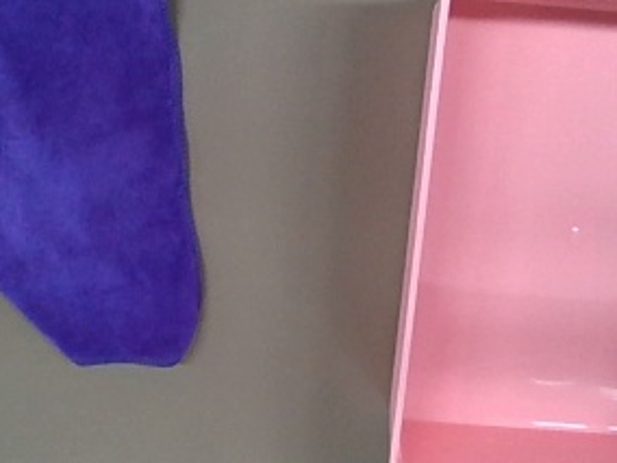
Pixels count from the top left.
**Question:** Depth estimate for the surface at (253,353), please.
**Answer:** I'd say 0.605 metres.

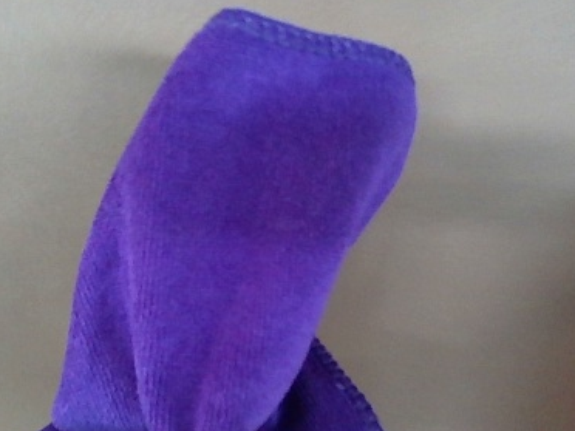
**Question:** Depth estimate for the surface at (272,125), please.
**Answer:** I'd say 0.162 metres.

